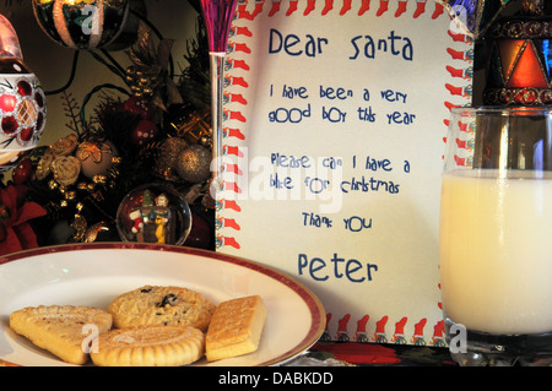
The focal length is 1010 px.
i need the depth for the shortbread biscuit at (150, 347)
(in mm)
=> 556 millimeters
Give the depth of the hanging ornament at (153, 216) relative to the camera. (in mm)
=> 698 millimeters
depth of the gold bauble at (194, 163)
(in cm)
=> 72.0 centimeters
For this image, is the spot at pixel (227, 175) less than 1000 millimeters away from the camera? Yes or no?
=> yes
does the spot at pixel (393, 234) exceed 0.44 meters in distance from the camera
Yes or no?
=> yes
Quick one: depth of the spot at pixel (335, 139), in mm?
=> 645 millimeters
